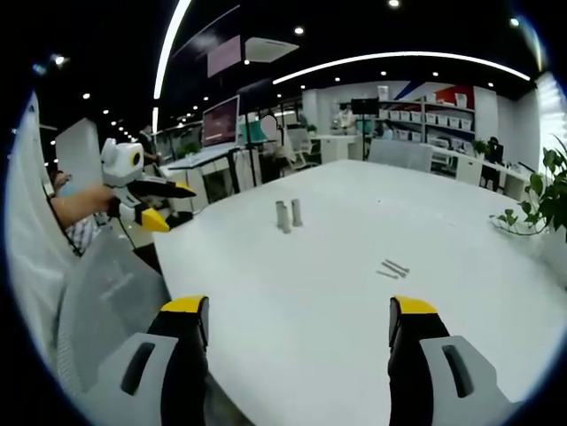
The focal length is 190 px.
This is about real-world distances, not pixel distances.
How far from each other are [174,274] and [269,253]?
210 mm

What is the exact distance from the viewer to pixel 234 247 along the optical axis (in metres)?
0.40

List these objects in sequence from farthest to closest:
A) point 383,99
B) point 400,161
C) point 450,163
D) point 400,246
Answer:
point 383,99, point 450,163, point 400,161, point 400,246

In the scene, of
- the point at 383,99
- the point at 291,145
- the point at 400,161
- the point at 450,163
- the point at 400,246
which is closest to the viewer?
the point at 400,246

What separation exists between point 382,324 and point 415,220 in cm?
33.2

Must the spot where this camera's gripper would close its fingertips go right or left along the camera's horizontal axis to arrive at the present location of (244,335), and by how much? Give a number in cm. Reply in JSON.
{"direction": "left", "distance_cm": 6.9}

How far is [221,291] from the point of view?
28.1 cm

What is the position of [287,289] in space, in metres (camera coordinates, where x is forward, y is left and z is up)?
(0.279, 0.009, -0.115)

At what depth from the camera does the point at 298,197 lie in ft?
2.07

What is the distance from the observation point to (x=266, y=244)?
0.40m

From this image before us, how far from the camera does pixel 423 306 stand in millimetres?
109

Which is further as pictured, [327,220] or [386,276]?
[327,220]

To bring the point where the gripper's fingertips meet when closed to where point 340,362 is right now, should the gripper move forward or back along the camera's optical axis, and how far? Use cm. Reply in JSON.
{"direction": "forward", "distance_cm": 3.7}

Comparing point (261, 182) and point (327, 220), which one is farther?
point (261, 182)

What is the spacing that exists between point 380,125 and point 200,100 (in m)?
5.23

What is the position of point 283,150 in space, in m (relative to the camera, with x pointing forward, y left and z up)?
(2.439, 0.123, 0.896)

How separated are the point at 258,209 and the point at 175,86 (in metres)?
4.67

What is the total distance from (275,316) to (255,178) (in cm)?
203.7

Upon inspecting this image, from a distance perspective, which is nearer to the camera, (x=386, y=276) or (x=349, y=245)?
(x=386, y=276)

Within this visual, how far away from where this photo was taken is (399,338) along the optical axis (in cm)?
9.4

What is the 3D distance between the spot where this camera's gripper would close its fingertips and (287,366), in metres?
0.12

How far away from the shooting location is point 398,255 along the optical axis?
0.32 m

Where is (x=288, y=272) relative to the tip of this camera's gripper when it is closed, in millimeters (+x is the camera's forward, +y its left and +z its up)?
(191, 12, -34)

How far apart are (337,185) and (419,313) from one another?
65.6cm

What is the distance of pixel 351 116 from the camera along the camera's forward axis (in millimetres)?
4259

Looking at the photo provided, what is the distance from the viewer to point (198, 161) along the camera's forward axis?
2.167 ft

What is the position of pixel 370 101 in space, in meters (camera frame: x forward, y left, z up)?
(3.215, -1.656, 2.447)
